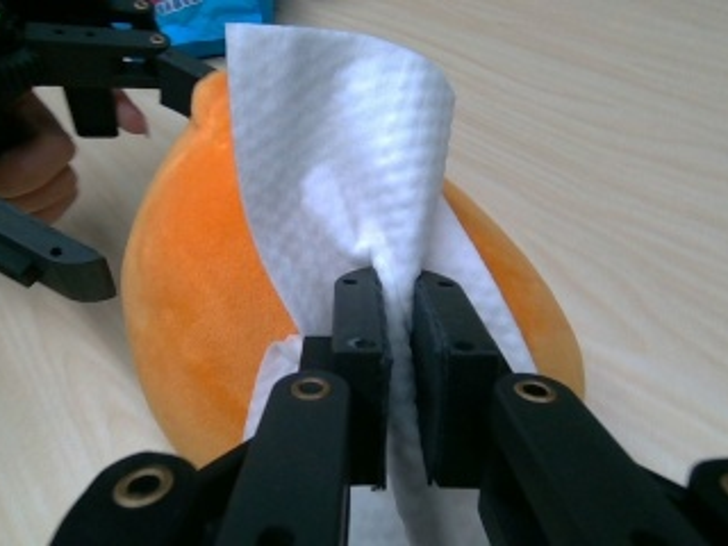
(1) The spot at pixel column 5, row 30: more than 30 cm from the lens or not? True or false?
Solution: False.
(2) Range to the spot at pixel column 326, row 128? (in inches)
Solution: About 4.3 in.
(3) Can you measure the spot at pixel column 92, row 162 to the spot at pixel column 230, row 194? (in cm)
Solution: About 23.7 cm.
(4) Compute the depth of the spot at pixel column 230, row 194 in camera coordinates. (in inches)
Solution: About 4.9 in.
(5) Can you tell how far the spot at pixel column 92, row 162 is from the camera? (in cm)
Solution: About 30.7 cm.
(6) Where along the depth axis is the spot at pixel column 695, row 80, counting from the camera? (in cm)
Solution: About 30.0 cm.
